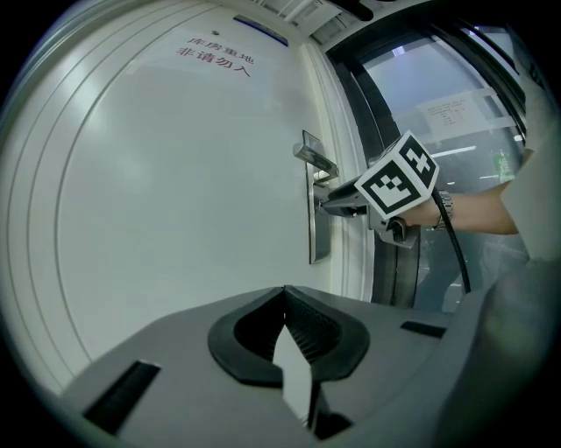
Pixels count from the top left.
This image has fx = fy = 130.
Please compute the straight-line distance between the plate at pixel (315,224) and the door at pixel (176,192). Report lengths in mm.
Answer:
259 mm
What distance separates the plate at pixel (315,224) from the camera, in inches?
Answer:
11.3 in
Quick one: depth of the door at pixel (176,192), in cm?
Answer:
14.3 cm
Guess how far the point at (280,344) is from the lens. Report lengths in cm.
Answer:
21.3 cm
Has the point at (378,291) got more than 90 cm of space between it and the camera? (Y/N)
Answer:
N
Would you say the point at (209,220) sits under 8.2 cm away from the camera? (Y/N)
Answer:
N
